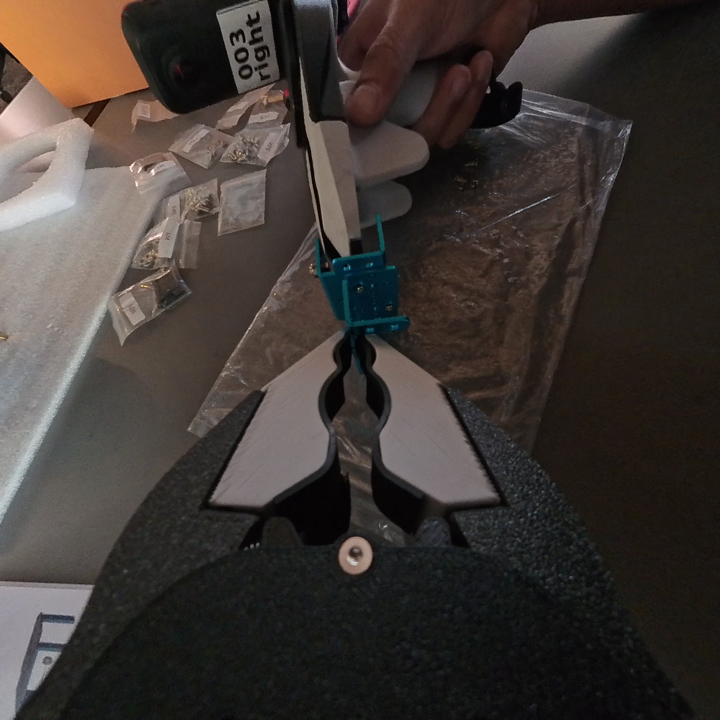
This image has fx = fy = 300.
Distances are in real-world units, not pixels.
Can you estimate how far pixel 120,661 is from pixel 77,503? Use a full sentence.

The distance separating pixel 77,503 and pixel 120,661 is roughly 19.6 cm.

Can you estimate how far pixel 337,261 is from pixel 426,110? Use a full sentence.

The distance separating pixel 426,110 and pixel 337,261 is roughly 12.1 cm.

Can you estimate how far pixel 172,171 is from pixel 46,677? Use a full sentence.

The distance separating pixel 46,677 and pixel 172,171 is roughly 32.3 cm.

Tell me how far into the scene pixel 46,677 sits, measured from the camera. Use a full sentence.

Along the camera's viewing axis, pixel 46,677 is 4.2 cm out.

